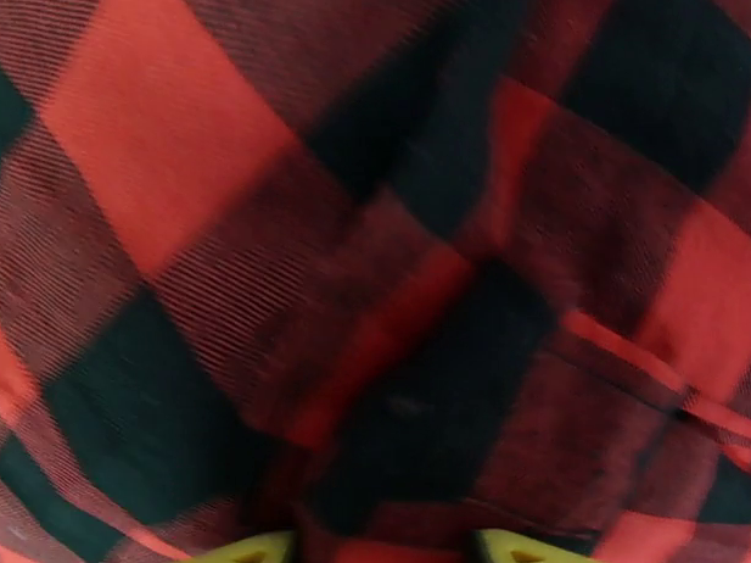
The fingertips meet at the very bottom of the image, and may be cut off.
range to the cloth near x=386, y=239 from gripper tips - 6 centimetres
